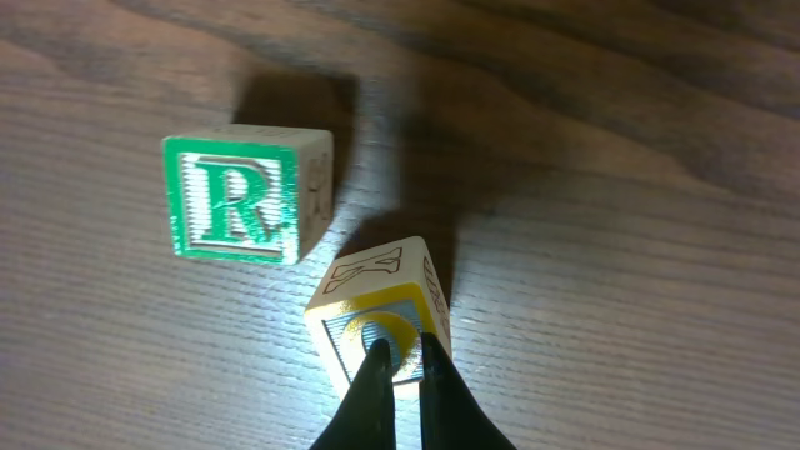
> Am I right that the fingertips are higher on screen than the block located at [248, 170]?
No.
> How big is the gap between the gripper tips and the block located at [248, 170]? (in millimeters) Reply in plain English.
Around 56 mm, I'd say.
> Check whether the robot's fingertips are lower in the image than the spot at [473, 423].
No.
